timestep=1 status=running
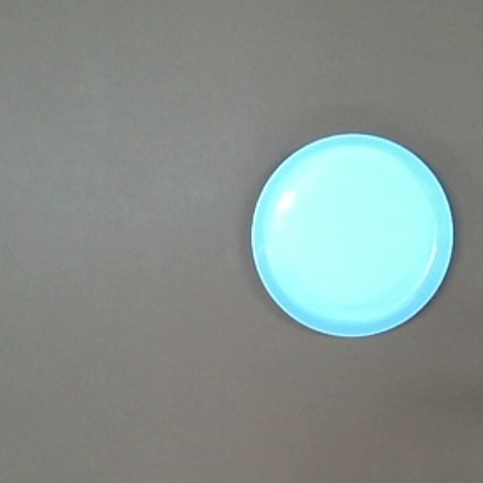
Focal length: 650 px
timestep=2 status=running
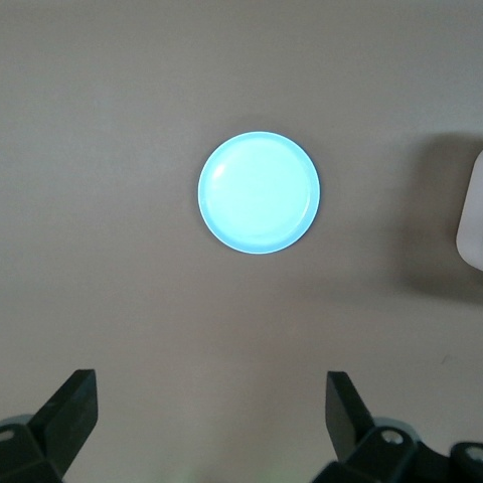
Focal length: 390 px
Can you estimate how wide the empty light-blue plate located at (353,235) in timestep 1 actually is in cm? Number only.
18.7
